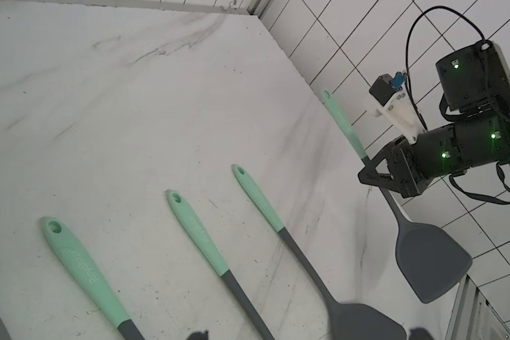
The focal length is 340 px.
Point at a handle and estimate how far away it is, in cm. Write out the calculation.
Pixel: (182, 209)
Endpoints: (169, 190), (224, 273)
Span in pixels = sqrt((224 - 169)^2 + (273 - 190)^2) = 100 px
Actual span: about 10.8 cm
Depth = focal length * actual span / span in pixels = 340 * 10.8 / 100 = 36.7 cm
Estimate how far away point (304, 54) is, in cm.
76.8
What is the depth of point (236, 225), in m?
0.428
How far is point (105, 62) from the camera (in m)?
0.437
